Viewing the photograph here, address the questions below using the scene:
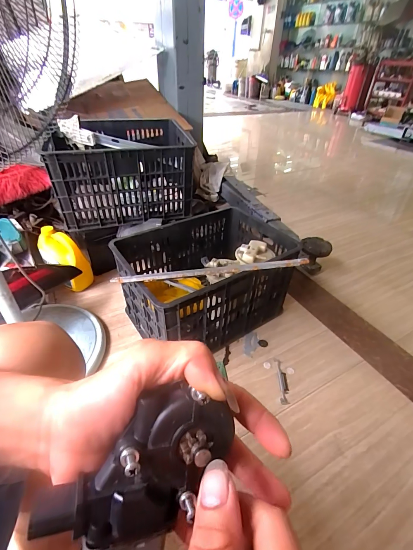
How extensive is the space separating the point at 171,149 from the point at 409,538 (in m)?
1.10

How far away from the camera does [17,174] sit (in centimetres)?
111.4

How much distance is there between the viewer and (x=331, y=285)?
1.12m

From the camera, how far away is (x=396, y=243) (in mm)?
1398

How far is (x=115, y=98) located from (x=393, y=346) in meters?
1.79

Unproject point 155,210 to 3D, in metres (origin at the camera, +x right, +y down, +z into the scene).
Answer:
(-0.200, -0.250, 1.074)

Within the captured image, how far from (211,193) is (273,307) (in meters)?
1.01

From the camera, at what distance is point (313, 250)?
109.0 cm

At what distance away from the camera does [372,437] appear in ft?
2.17

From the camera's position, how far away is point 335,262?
48.90 inches

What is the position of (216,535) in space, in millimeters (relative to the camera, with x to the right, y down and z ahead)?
(4, 121, 127)

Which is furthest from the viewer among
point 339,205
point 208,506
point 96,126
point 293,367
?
point 339,205

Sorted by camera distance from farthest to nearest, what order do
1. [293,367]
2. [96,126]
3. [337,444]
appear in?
[96,126] → [293,367] → [337,444]

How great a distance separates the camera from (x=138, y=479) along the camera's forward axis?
0.16 m

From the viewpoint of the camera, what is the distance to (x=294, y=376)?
0.79 metres

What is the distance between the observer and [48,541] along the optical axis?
401mm

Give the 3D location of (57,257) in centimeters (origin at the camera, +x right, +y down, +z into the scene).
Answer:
(-52.6, -6.2, 97.2)

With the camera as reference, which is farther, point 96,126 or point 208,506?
point 96,126

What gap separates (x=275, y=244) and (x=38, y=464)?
806mm

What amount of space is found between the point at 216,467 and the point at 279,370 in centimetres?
70.2

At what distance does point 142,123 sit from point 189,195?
0.36 meters

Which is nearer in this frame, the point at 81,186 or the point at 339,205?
the point at 81,186

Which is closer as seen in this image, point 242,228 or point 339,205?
point 242,228
